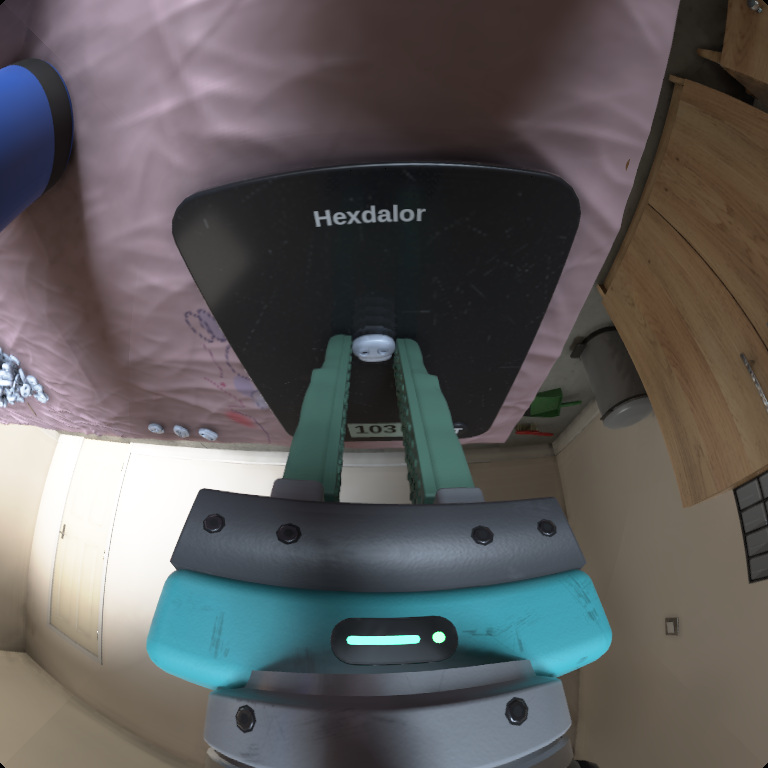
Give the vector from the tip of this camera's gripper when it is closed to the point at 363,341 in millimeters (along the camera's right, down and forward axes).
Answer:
(-4, -4, -8)

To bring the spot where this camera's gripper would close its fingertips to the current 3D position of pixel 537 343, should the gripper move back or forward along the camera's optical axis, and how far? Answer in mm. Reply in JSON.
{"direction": "forward", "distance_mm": 28}

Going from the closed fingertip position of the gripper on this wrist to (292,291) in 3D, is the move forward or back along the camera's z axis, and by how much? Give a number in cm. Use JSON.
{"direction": "back", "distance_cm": 3.0}

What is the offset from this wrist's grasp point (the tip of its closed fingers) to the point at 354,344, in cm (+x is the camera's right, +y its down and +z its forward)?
(-0.9, -0.3, -0.6)

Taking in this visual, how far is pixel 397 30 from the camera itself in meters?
0.060

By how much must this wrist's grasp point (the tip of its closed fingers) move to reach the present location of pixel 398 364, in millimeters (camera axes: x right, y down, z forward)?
(12, 8, -19)

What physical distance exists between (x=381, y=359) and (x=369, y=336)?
0.055 feet

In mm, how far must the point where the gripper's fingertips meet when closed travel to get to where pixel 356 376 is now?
30

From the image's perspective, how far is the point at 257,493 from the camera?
2059 millimetres

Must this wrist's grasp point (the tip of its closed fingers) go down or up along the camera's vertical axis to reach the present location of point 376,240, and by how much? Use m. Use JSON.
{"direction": "up", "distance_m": 0.038}

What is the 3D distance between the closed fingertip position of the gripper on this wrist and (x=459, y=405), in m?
0.086

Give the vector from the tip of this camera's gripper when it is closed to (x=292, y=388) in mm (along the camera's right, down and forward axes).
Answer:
(-53, 20, 36)

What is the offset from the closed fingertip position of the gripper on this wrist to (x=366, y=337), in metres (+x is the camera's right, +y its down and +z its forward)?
(-0.003, -0.006, -0.008)

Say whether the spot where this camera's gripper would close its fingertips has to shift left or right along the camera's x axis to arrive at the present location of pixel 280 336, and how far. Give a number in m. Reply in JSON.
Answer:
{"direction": "left", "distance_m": 0.048}

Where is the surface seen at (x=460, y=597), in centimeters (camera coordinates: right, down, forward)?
(1.3, 3.5, 4.5)

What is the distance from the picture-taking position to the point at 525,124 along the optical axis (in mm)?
85

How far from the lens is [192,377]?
22.4cm

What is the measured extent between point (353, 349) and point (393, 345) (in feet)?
0.067

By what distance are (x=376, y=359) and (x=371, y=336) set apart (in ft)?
0.052

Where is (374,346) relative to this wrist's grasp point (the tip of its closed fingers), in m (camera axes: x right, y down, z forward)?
(0.001, -0.002, -0.007)
